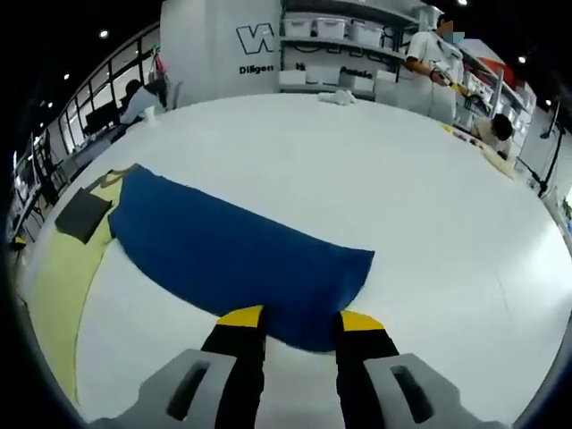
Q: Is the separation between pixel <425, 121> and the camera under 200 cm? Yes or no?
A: Yes
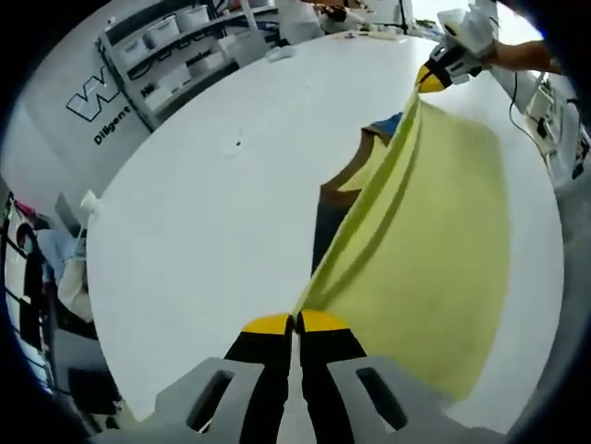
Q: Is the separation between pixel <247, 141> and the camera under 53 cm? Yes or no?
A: Yes
